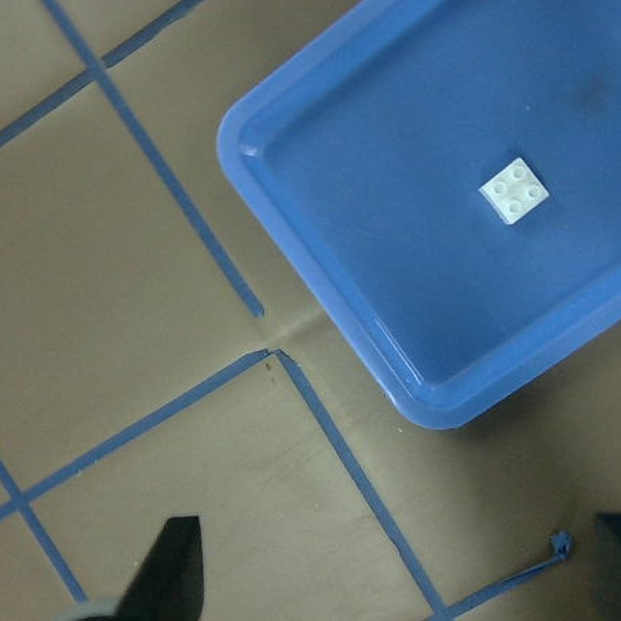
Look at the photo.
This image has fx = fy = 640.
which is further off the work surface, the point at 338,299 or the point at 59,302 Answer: the point at 338,299
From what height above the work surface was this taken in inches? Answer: 18.2 inches
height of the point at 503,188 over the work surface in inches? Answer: 0.9 inches
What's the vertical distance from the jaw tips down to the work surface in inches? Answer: 12.1 inches
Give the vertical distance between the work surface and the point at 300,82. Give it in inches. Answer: 1.2 inches
